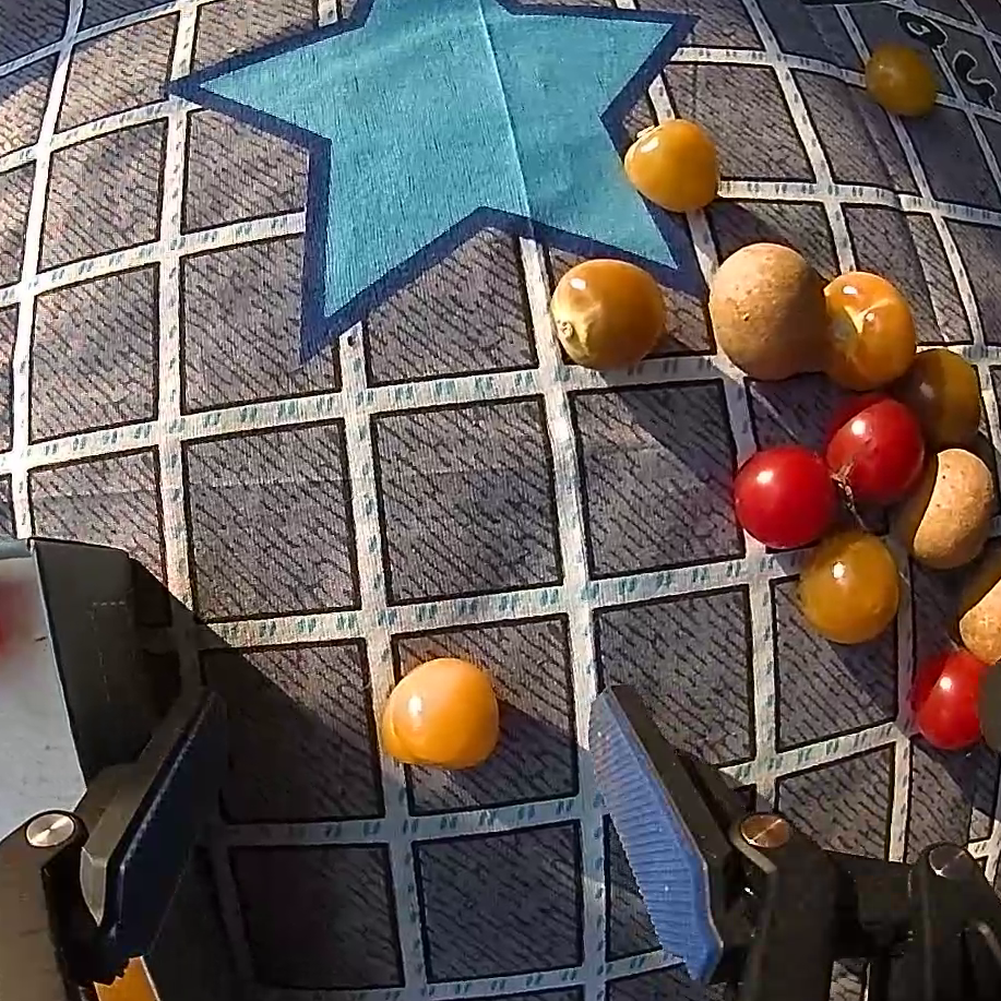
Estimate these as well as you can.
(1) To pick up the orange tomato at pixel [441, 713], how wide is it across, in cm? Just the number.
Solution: 2.0
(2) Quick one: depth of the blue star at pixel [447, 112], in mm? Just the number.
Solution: 135
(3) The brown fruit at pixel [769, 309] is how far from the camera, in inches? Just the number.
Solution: 4.2
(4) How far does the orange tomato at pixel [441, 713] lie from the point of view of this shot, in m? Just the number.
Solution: 0.112
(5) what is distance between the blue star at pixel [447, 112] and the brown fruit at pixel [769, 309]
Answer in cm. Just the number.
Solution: 8.5
